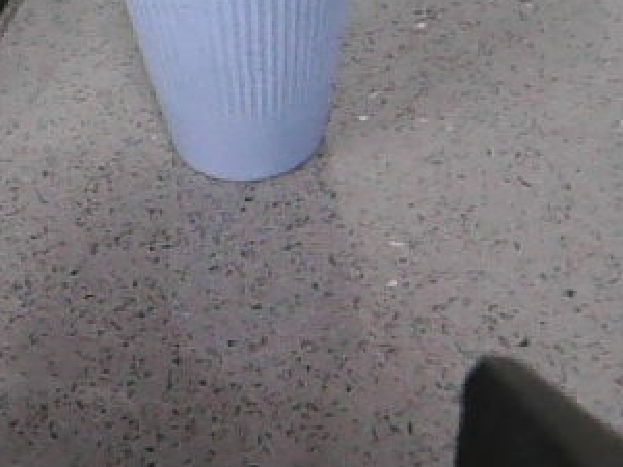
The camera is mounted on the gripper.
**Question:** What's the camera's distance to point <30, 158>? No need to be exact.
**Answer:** 37 cm

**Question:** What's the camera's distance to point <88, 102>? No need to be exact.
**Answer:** 39 cm

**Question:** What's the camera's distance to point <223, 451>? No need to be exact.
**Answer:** 28 cm

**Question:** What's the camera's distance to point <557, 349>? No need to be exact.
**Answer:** 31 cm

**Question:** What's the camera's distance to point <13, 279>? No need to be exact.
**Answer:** 33 cm

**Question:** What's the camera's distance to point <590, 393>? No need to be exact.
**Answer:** 30 cm

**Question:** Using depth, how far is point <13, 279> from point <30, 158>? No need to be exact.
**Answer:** 6 cm

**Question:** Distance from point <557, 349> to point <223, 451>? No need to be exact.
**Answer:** 10 cm

